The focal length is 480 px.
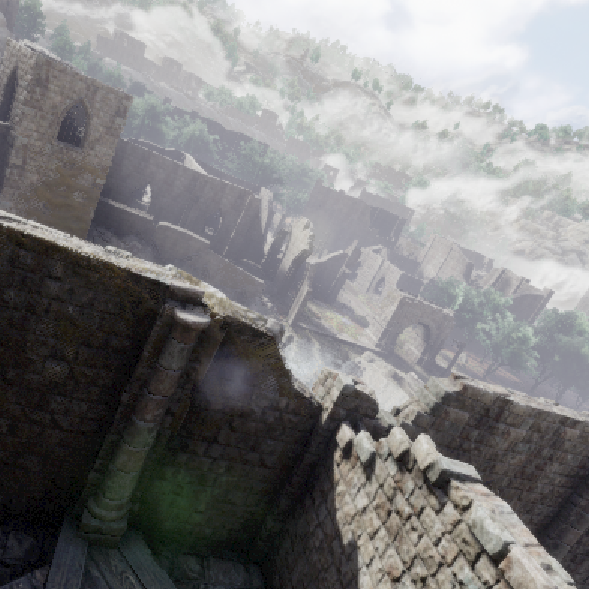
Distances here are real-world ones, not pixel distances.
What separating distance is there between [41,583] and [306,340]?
3487 cm

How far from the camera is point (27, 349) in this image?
9.40 m

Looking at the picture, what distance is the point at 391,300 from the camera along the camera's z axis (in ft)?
161

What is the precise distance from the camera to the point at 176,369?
387 inches

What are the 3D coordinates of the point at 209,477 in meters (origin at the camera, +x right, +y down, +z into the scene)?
(-2.14, 4.55, 11.79)

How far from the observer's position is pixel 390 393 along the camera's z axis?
42.8m

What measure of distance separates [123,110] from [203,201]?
1680 centimetres

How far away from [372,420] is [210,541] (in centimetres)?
540

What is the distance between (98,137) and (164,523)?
86.7 ft

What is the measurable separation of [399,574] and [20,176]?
30026 mm

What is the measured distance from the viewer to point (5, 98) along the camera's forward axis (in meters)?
29.5

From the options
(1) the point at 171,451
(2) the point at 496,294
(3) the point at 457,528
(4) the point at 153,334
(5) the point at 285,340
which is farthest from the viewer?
(2) the point at 496,294

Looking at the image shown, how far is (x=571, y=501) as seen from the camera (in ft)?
52.7

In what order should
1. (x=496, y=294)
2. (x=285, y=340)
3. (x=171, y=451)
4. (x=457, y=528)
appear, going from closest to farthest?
1. (x=457, y=528)
2. (x=171, y=451)
3. (x=285, y=340)
4. (x=496, y=294)

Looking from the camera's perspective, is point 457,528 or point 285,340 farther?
point 285,340

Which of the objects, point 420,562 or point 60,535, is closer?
point 420,562

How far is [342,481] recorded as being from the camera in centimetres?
1102

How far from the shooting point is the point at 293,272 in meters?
46.6

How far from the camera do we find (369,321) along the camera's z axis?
5704 cm

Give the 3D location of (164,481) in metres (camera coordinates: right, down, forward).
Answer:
(-3.18, 4.55, 11.45)

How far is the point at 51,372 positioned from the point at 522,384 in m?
68.3

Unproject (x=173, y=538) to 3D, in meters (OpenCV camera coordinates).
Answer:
(-3.17, 6.34, 12.25)
